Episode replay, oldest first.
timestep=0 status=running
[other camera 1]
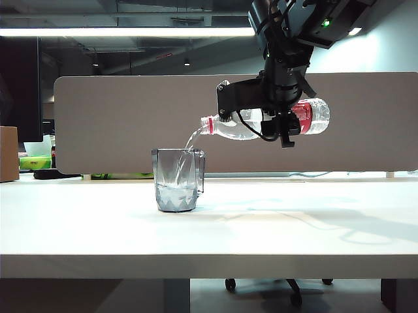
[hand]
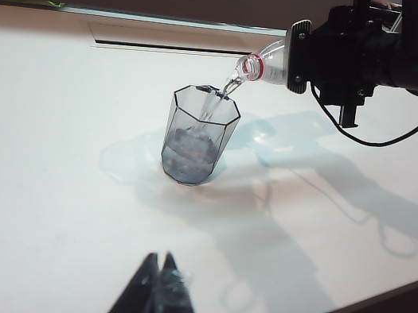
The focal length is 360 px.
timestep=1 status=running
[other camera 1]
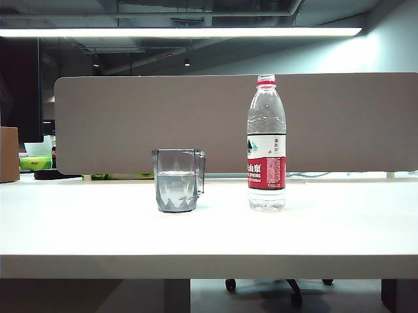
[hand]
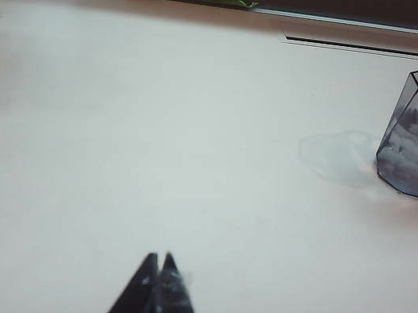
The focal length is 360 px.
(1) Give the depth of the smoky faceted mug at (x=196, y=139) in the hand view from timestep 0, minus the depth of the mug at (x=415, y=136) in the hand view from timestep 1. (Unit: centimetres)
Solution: 8.8 cm.
